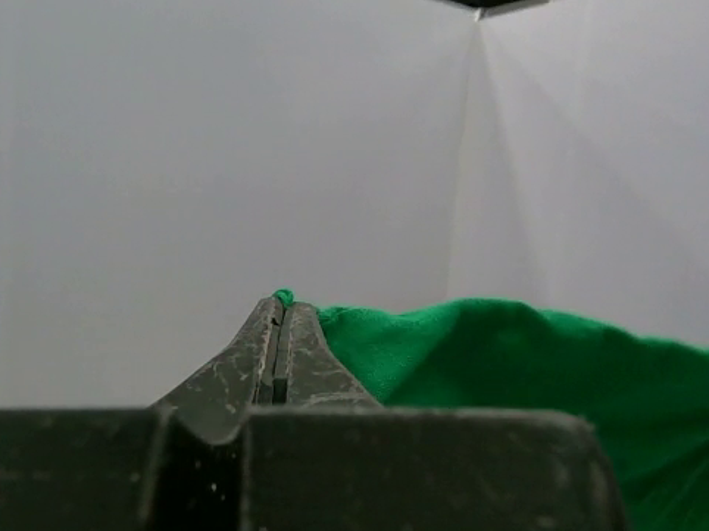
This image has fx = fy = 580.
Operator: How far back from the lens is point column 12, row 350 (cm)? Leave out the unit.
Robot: 75.2
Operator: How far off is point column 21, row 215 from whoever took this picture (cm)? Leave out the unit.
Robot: 73.1
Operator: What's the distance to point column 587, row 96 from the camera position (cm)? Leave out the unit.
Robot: 96.1
